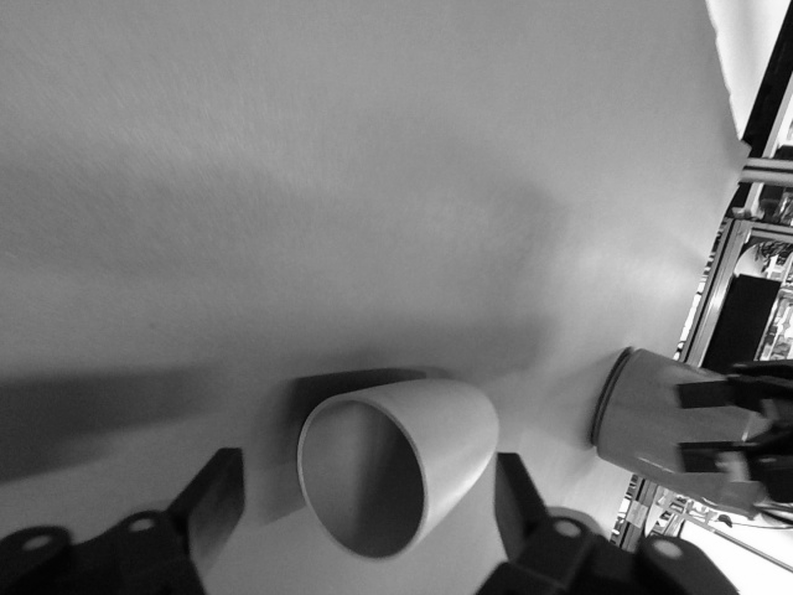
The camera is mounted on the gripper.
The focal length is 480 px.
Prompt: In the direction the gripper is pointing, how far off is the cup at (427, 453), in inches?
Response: 1.2 inches

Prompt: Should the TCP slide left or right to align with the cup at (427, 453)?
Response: Right

